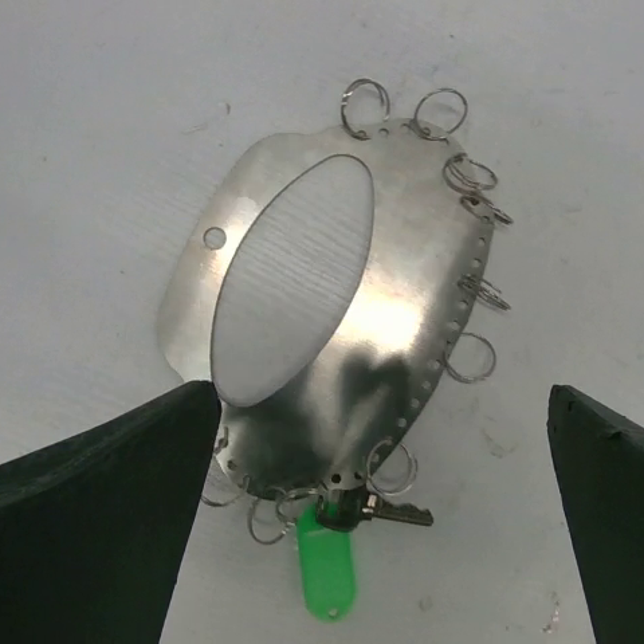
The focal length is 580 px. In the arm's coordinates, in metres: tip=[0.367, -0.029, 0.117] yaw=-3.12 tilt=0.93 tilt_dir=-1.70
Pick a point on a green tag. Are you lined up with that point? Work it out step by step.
Green tag: pixel (322, 544)
Going straight down, the gripper lands at: (344, 375)
Gap right in the picture ≈ -0.008 m
Gap up in the picture ≈ -0.072 m
Picture right, in the arm's axes = (cos(yaw), sin(yaw)) = (cos(-3.12), sin(-3.12)) = (-1.000, -0.022)
Picture up, in the arm's axes = (-sin(yaw), cos(yaw)) = (0.022, -1.000)
Move = gap right × picture right + gap up × picture up = -0.008 × (-1.000, -0.022) + (-0.072) × (0.022, -1.000) = (0.006, 0.072) m
Goal = tip + move = (0.367, -0.029) + (0.006, 0.072) = (0.373, 0.043) m
Length of the move = √(0.006² + 0.072²) = 0.072 m
Lined up (within 0.02 m)? 0.072 ≥ 0.02, so no
